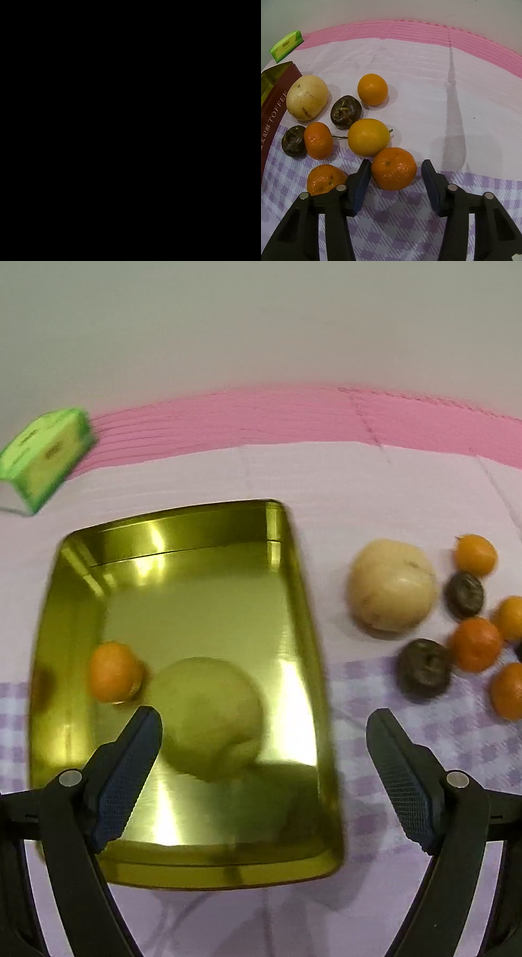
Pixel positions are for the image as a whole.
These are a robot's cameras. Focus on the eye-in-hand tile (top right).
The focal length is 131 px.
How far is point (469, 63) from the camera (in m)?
0.198
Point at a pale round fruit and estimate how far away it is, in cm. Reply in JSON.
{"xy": [307, 100], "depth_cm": 12.8}
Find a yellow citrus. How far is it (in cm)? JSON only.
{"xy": [368, 137], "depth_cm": 11.1}
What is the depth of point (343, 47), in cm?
23.9
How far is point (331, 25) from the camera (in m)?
0.327
